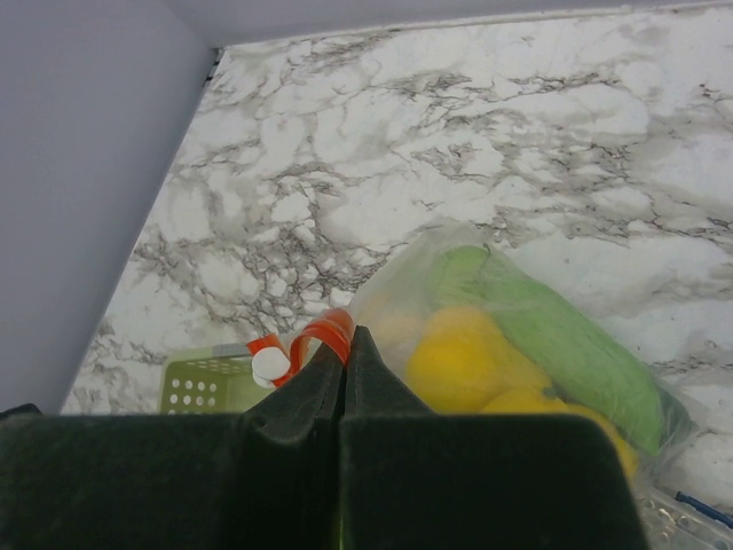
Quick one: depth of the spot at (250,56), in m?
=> 0.678
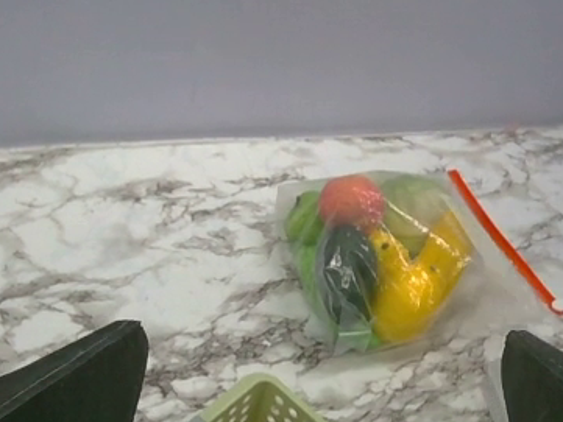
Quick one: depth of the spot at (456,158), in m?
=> 0.875
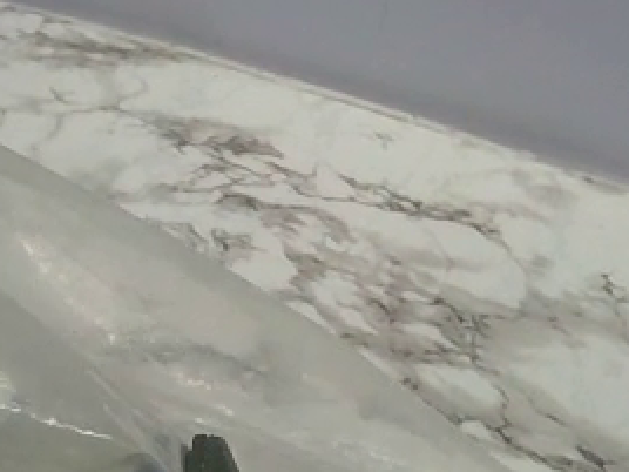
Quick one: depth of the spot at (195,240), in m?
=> 0.529
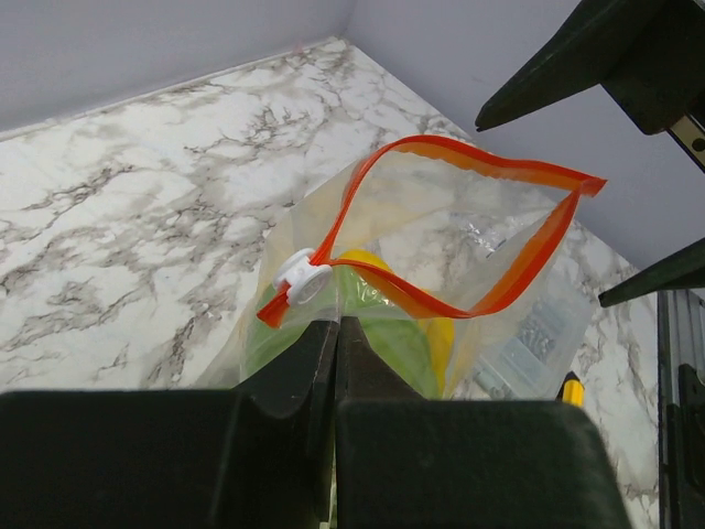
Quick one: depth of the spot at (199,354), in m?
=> 0.334
